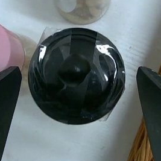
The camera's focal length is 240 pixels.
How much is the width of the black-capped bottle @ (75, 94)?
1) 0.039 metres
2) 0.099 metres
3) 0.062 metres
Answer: 3
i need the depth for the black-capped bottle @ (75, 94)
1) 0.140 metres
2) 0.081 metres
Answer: 1
